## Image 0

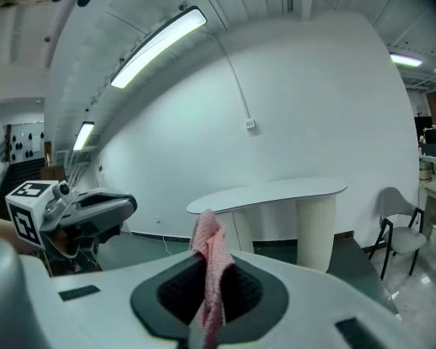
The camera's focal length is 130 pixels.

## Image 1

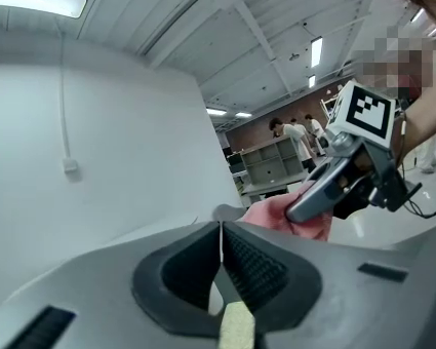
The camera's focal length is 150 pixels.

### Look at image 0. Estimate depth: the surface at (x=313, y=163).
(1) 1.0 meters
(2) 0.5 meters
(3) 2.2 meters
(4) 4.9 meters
(1) 1.0 meters

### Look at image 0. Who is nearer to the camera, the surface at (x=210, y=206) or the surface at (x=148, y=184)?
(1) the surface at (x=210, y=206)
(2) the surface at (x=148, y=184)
(1) the surface at (x=210, y=206)

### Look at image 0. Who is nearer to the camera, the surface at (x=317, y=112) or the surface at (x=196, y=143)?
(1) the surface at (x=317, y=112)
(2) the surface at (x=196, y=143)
(1) the surface at (x=317, y=112)

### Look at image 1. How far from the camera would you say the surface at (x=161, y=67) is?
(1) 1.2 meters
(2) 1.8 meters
(2) 1.8 meters

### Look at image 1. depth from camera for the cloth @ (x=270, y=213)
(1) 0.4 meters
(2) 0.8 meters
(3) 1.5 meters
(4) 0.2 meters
(4) 0.2 meters

